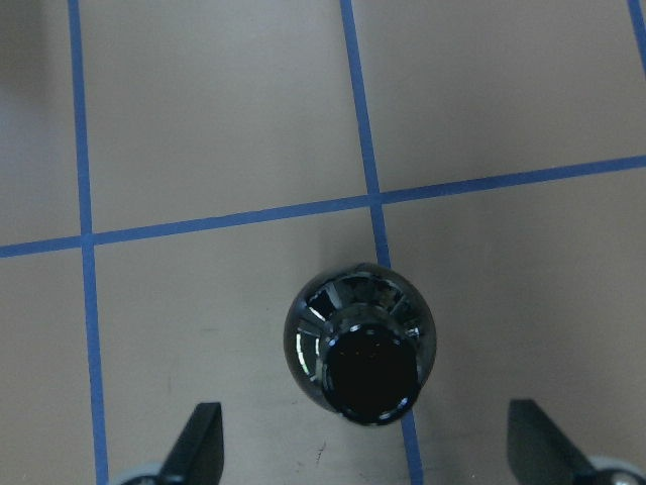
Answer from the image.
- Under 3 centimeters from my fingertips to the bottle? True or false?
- false
